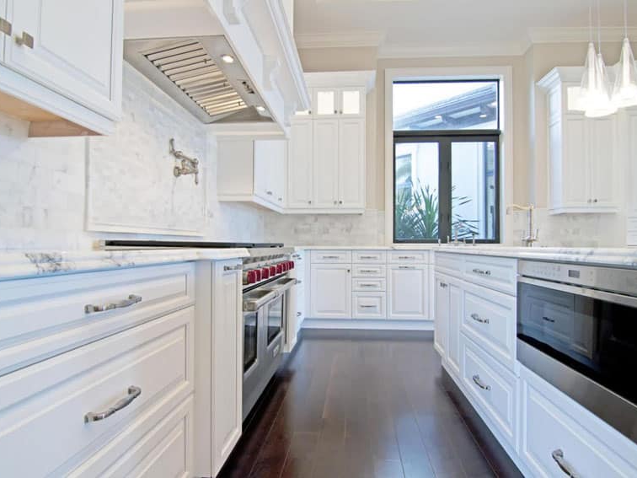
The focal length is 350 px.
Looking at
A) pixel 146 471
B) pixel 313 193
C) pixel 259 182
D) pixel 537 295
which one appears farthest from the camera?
pixel 313 193

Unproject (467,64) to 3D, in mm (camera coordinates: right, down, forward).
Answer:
(1883, -2204, 4295)

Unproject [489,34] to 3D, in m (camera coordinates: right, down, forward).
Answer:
(2.05, -2.43, 4.05)

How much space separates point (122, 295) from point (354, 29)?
422cm

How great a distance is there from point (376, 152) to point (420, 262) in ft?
5.05

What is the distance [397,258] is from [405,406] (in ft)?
6.37

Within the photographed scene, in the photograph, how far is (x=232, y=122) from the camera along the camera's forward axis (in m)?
2.45

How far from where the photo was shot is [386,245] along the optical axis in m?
4.25

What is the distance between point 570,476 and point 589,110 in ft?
7.46

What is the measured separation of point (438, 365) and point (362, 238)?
1.97 meters

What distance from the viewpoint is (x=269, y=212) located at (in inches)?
172

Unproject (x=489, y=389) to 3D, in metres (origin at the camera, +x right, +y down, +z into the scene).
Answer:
(0.80, 0.71, 1.59)

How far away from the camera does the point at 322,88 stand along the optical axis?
13.2ft

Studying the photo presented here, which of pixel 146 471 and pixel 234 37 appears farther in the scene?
pixel 234 37

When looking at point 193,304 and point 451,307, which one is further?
point 451,307

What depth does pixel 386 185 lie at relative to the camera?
4297mm

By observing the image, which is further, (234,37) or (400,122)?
(400,122)

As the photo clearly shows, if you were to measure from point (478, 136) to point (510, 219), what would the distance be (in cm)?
114

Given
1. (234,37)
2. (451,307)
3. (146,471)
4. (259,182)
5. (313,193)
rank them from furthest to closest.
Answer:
(313,193) → (259,182) → (451,307) → (234,37) → (146,471)

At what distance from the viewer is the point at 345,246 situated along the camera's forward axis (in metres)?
3.87

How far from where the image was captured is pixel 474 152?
4402 mm

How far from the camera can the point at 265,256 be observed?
6.75 feet

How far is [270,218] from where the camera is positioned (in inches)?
173
